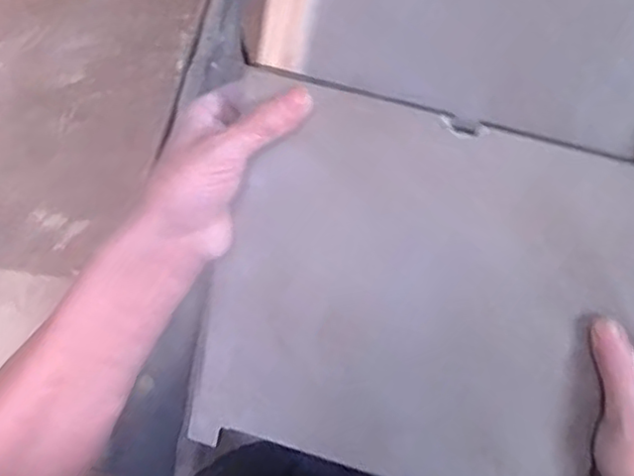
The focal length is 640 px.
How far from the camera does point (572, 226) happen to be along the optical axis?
38.3cm

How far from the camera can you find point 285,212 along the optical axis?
0.416 meters

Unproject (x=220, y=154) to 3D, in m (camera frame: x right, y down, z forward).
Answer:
(-0.055, -0.050, 0.375)

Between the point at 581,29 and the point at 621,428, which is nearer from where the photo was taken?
the point at 581,29

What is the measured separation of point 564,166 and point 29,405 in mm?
348

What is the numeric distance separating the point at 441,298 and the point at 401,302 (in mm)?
26

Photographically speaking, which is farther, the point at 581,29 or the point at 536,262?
the point at 536,262

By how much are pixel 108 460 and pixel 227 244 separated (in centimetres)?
49.0

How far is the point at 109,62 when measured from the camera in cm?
85.5

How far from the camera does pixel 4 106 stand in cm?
86.0

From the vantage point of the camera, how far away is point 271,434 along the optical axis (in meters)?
0.485

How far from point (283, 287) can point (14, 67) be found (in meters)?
0.629

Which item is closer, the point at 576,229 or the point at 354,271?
the point at 576,229

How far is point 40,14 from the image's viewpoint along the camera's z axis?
2.890ft

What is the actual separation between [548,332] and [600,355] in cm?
3.4

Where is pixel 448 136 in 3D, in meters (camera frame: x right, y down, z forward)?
(0.078, -0.061, 0.370)

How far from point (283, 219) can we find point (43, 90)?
0.581 meters

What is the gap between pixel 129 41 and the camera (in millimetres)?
858

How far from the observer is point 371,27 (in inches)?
14.95

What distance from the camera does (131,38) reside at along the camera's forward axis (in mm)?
858

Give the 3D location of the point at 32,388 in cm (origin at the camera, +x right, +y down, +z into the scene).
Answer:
(-16.6, 8.6, 41.3)
